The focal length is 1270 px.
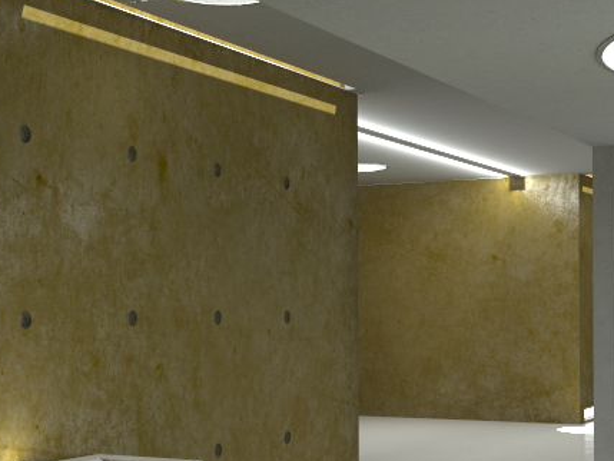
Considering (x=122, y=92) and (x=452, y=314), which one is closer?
(x=122, y=92)

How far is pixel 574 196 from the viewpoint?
55.2 feet

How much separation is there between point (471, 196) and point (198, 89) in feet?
31.2

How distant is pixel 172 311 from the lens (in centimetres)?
807

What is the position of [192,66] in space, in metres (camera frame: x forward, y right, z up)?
(8.39, -0.75, 1.07)

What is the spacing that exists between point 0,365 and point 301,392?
11.3 ft

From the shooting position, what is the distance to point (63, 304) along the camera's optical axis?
7.08 meters

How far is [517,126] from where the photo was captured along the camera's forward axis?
12612 millimetres

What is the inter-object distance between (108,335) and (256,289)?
1.82 meters

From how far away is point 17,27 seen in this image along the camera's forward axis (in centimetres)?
683

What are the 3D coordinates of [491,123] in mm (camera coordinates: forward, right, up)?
(12409, 1783, 1025)

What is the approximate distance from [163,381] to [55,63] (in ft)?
6.95

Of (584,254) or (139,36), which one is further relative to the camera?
(584,254)

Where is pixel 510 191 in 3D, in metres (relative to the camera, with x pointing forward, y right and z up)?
(17.23, 2.73, 0.52)

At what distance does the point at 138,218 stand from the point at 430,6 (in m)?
3.15

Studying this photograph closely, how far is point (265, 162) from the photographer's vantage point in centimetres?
923

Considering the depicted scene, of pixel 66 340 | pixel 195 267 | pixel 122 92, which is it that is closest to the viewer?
pixel 66 340

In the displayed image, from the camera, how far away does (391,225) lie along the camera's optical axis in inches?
708

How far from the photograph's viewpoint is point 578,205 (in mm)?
16795

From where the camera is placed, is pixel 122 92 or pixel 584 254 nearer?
pixel 122 92

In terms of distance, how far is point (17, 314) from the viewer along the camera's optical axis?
22.1ft

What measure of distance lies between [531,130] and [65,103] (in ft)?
22.3

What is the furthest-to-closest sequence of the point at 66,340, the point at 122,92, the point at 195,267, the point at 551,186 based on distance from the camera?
1. the point at 551,186
2. the point at 195,267
3. the point at 122,92
4. the point at 66,340
